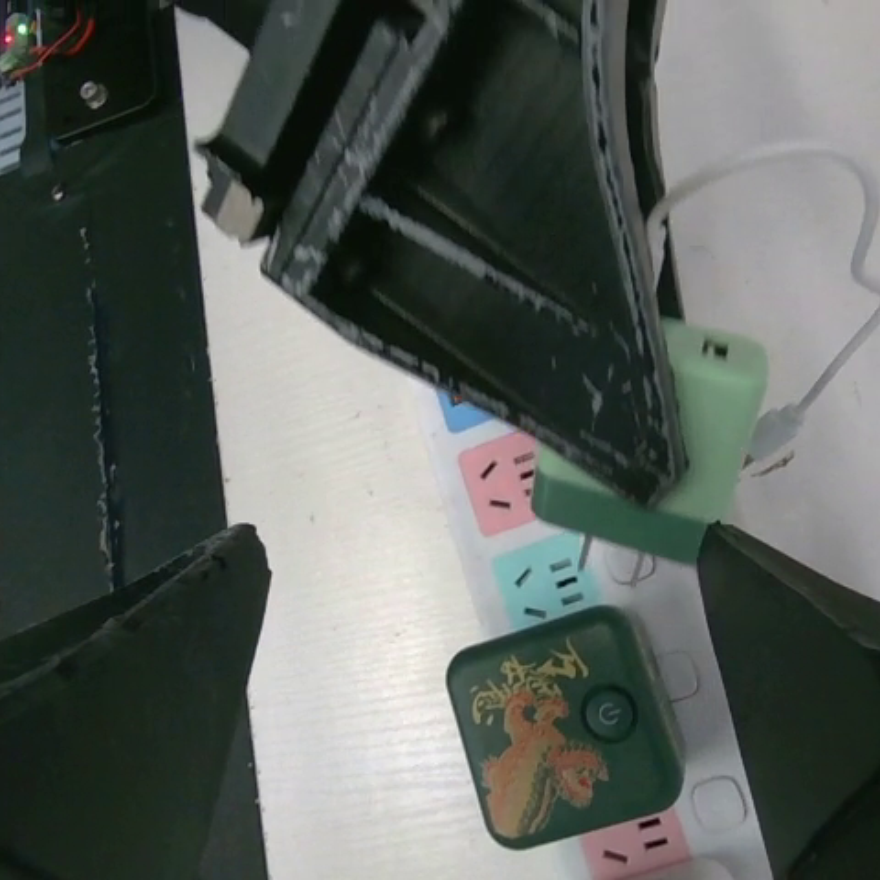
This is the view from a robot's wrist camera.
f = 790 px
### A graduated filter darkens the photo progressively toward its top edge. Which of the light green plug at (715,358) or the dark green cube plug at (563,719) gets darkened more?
the light green plug

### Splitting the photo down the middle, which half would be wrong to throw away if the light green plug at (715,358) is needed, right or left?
right

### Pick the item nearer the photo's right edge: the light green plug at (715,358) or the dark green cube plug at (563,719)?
the light green plug

